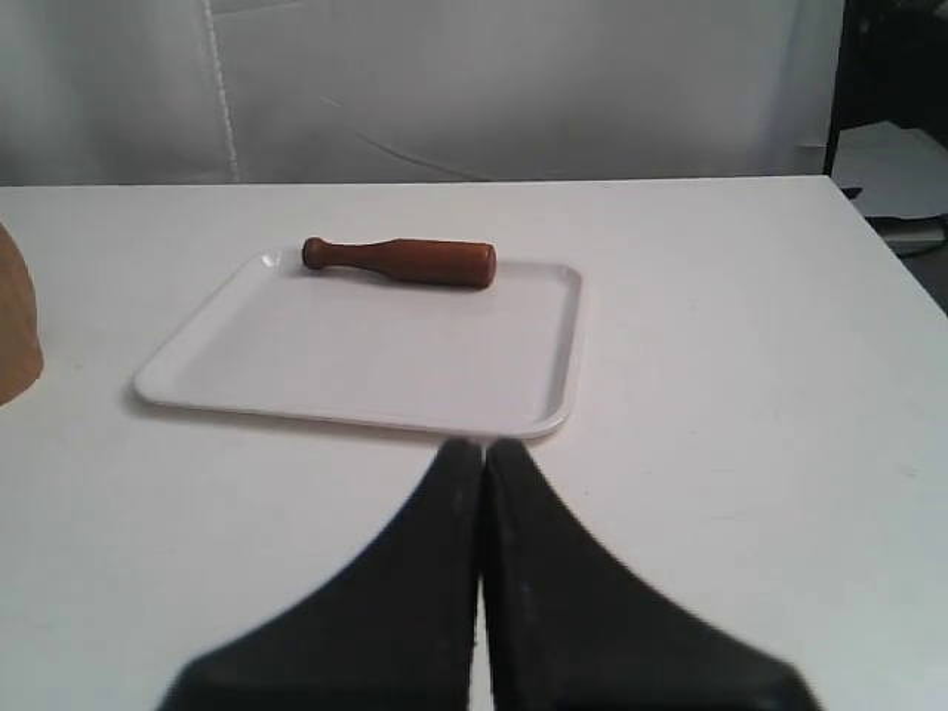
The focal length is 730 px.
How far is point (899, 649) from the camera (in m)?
0.29
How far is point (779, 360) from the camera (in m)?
0.45
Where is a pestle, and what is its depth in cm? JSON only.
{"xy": [402, 262], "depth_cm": 54.6}
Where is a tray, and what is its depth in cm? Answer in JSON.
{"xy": [357, 363], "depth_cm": 46.8}
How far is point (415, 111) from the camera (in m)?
0.79
